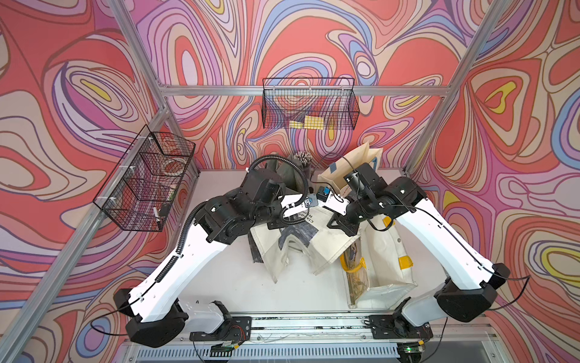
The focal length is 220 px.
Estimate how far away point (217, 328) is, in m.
0.633
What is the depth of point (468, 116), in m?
0.843
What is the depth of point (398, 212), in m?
0.448
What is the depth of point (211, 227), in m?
0.393
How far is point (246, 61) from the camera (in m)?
0.854
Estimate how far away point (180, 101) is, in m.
0.956
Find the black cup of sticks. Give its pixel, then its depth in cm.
(304, 158), 101.9 cm
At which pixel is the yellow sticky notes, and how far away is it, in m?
(311, 122), 0.937 m
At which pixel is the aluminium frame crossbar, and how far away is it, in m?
(266, 91), 0.896 m
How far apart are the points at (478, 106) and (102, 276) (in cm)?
135.7
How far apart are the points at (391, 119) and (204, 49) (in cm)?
84.7
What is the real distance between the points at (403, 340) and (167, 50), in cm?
130.1
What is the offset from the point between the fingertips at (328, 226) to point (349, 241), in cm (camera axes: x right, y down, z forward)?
5.8, 4.0, -2.2
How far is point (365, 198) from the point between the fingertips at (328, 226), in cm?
17.4
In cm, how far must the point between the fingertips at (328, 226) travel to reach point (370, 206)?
21.1
